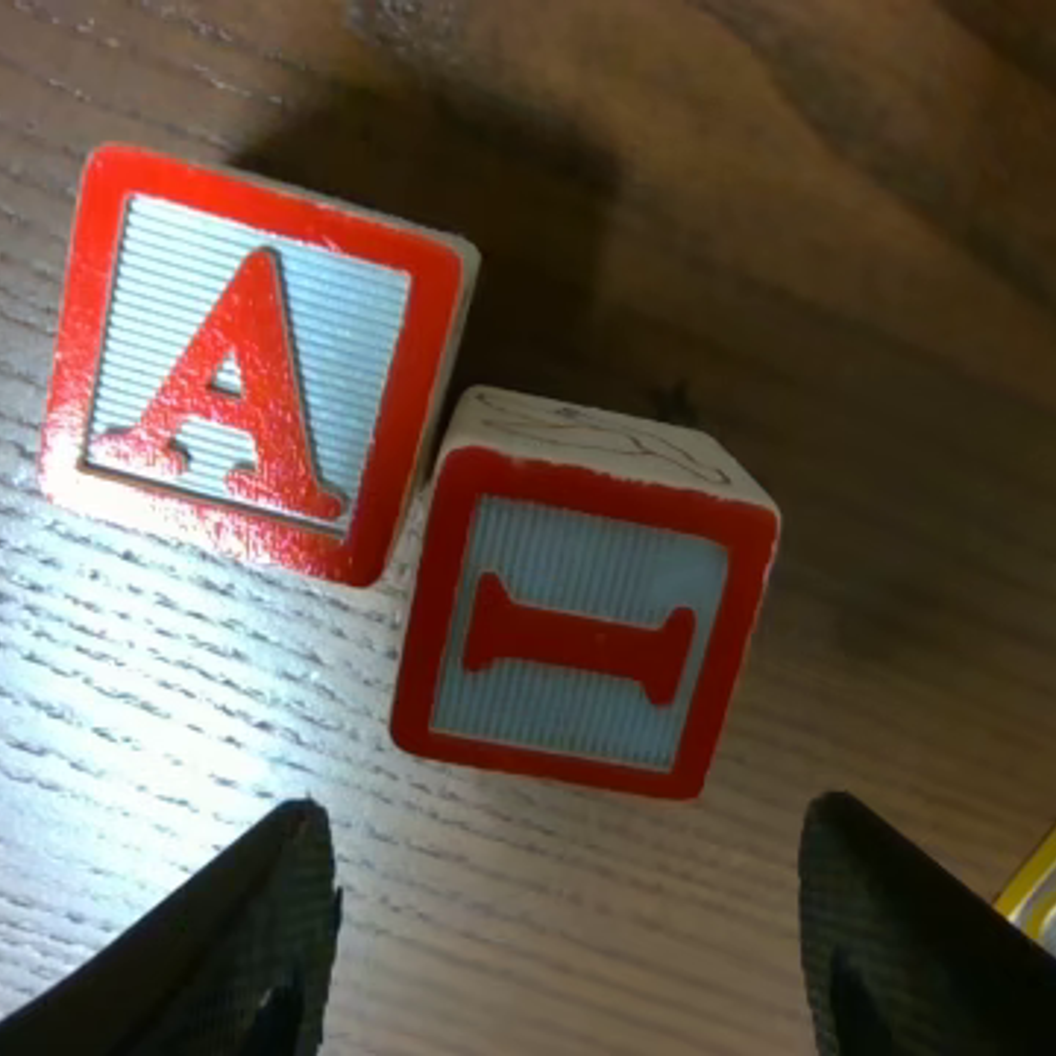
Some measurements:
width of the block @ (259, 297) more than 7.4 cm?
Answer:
No
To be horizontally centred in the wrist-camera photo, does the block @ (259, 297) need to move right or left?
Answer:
right
